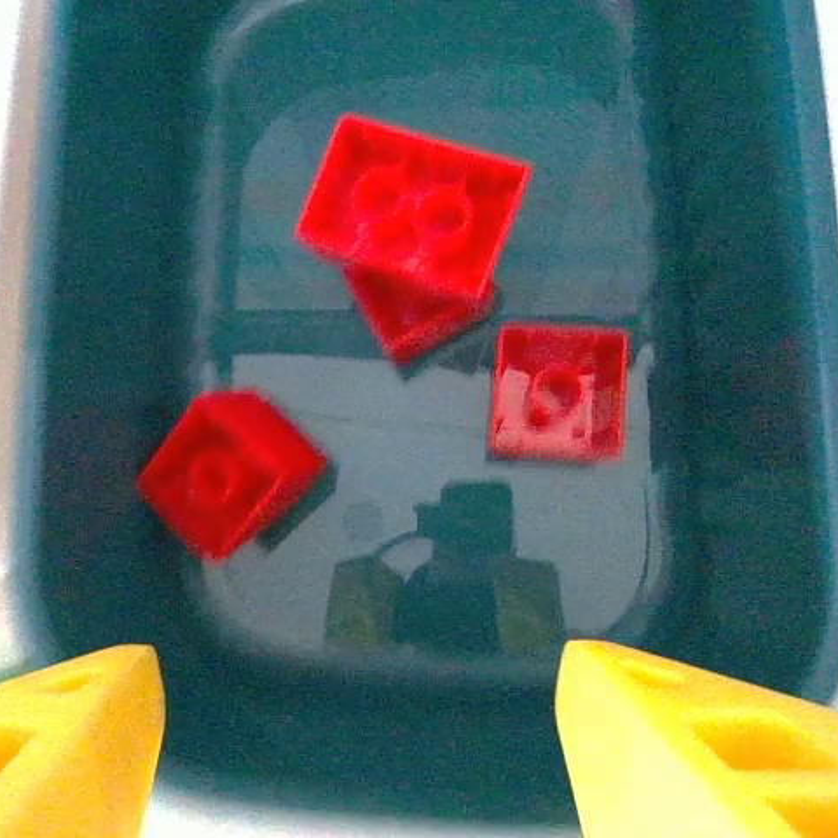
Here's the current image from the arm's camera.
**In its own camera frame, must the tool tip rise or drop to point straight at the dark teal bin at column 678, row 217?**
up

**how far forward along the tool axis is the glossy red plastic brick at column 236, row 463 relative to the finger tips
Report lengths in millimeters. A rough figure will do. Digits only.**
93

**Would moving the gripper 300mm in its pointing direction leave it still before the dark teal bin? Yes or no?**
No

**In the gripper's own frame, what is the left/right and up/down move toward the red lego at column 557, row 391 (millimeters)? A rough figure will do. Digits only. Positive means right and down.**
53, -1

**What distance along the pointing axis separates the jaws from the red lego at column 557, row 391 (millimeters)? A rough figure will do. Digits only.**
94

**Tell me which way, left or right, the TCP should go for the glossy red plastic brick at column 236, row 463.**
left

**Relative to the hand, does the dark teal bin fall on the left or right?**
right

